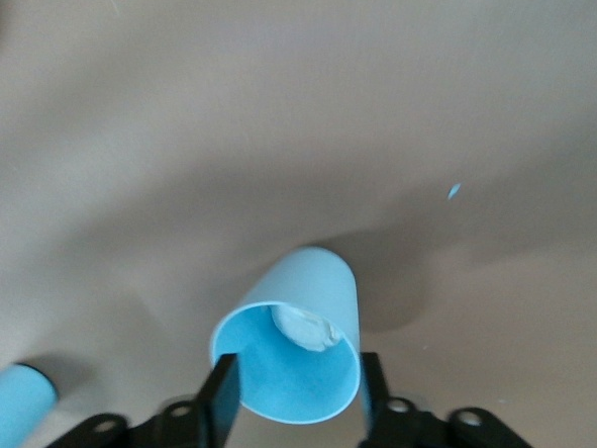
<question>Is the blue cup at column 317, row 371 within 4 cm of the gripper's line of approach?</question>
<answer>Yes</answer>
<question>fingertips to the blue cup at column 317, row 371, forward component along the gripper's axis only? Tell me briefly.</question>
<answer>Roughly 3.7 cm ahead of the tips.</answer>
